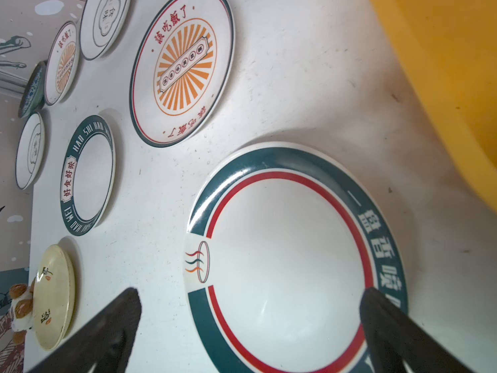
[request] So is the dark-rimmed plate located at (88, 174) left of the fingers, or right of them?
[reply] left
[request] From the tips of the fingers, how far is it to the teal-and-red-ringed plate located at (277, 247) (inches)?
[reply] about 3.7 inches
[request] Does the TCP fall short of the yellow plastic bin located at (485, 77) after 6.6 inches along its heading? (yes/no)
[reply] no
[request] sideways and vertical correction to aim the gripper at the sunburst plate located at (181, 64) (inches)?
[reply] left 3.2 inches, up 2.9 inches
[request] How should I move — left/right, up/down — so the gripper aims at the yellow plastic bin (inches)?
[reply] right 5.2 inches, up 2.9 inches
[request] What's the z-distance of the sunburst plate located at (181, 64) from the camera (inches)?
[reply] about 10.9 inches
